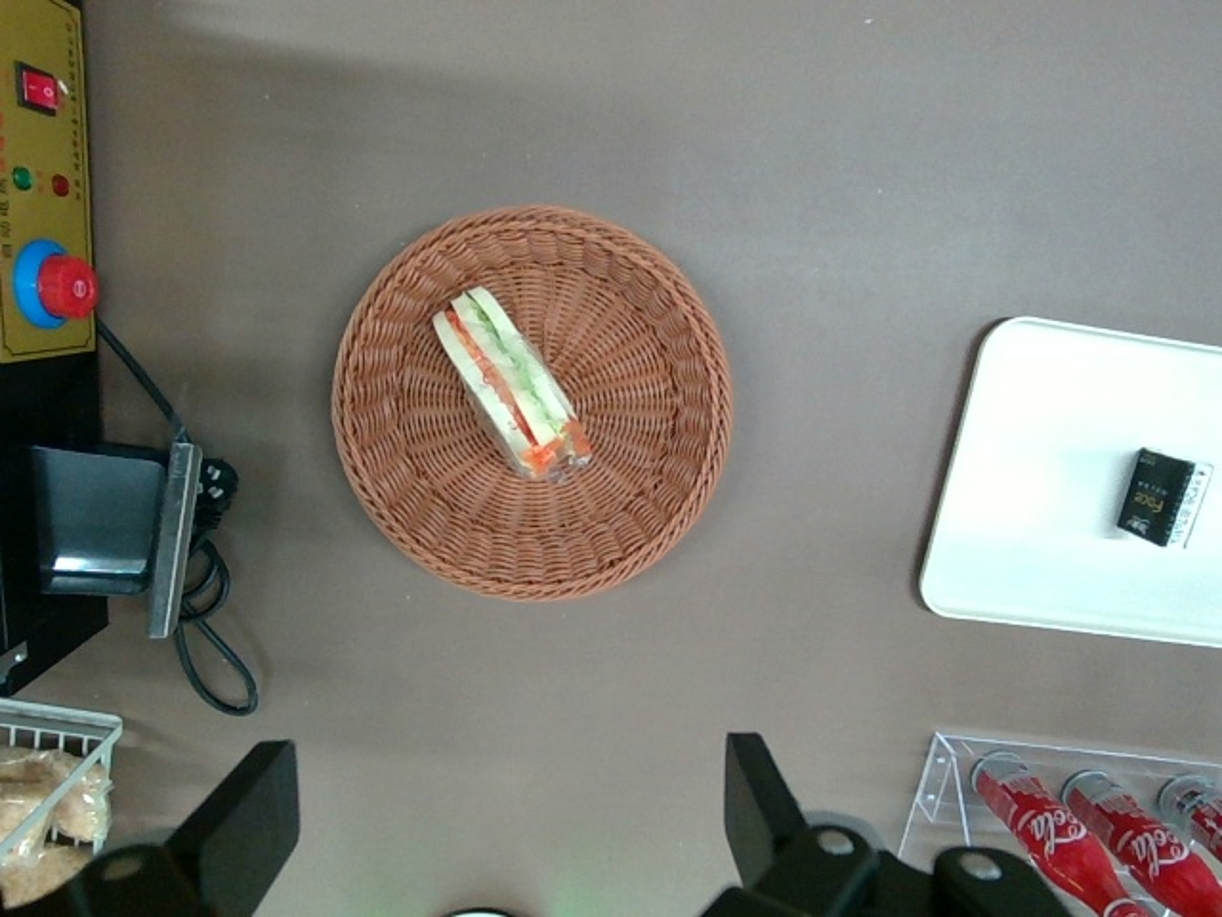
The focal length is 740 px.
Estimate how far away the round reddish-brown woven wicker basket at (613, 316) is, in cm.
54.2
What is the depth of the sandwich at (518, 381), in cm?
50.0
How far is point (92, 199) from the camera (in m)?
0.543
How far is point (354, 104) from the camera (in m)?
0.539
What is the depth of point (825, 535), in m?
0.642
